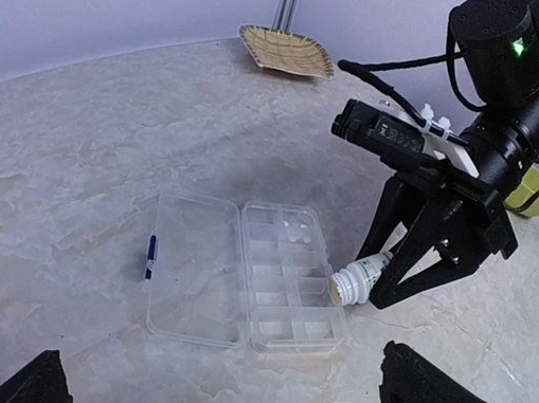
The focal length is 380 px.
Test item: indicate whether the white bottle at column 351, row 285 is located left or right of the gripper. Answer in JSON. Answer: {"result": "right"}
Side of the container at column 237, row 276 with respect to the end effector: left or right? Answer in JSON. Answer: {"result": "right"}
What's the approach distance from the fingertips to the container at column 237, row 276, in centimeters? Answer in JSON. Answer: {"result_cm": 15.4}
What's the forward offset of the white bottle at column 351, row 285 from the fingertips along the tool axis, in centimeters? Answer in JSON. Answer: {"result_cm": 11.6}
